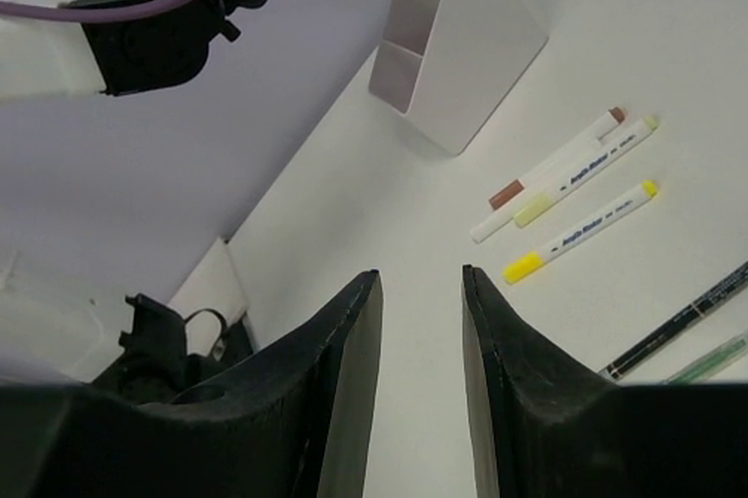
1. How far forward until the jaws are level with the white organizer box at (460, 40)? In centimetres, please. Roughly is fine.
34 centimeters
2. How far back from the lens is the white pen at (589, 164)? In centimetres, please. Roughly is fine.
43 centimeters
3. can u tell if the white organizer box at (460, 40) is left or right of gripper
Right
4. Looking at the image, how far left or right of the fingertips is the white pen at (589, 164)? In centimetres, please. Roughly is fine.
Right: 11 centimeters
